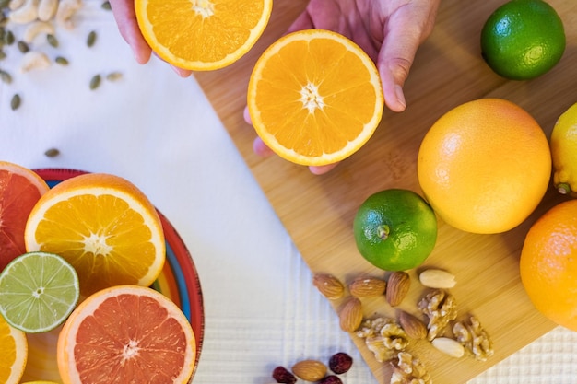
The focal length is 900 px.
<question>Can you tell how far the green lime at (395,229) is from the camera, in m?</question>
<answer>0.509 meters</answer>
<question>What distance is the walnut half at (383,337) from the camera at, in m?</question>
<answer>0.549 meters</answer>
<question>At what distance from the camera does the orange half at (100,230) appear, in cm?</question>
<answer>50.5 centimeters</answer>
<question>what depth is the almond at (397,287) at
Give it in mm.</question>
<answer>550 millimeters</answer>
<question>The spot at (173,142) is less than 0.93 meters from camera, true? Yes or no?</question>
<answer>yes</answer>
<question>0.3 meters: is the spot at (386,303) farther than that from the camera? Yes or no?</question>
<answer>yes</answer>
